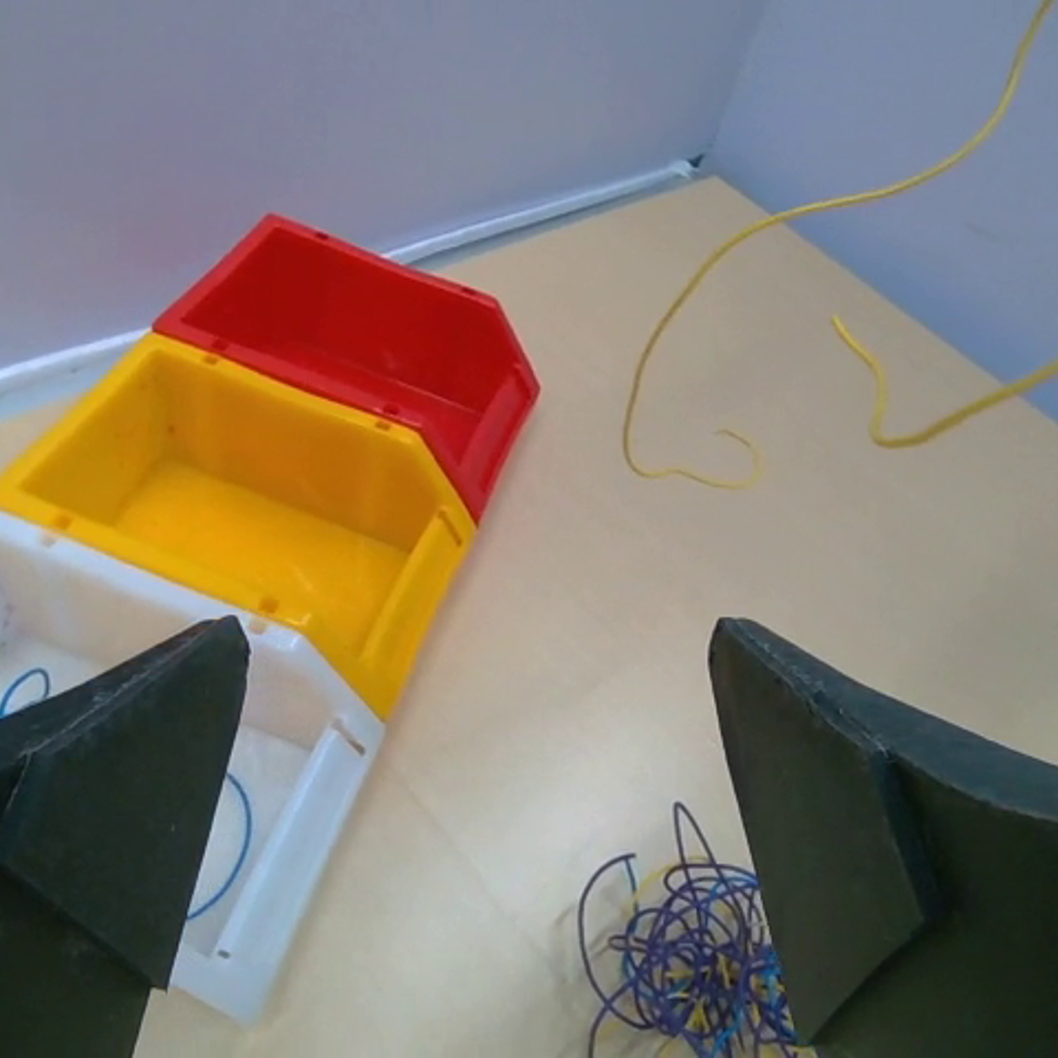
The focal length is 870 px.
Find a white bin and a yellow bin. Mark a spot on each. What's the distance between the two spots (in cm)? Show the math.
White bin: at (3, 600), depth ≈ 35.9 cm
Yellow bin: at (292, 505), depth ≈ 45.8 cm
Offset in the image plane ≈ 10.6 cm
Depth offset = 45.8 - 35.9 = 9.9 cm
Total distance = √(offset in the image plane² + depth offset²) = √(10.6² + 9.9²) = 14.5 cm
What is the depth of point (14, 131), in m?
0.396
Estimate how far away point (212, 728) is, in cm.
13.6
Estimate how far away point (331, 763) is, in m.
0.339
